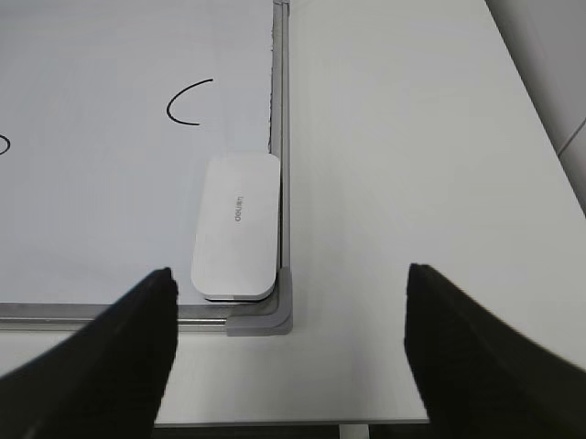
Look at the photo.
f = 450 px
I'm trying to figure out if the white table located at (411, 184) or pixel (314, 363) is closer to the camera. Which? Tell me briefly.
Pixel (314, 363) is closer.
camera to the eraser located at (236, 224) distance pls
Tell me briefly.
Approximately 34.7 cm.
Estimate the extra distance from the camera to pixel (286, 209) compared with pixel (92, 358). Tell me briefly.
31.0 cm farther.
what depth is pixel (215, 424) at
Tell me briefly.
It's 30.1 cm away.
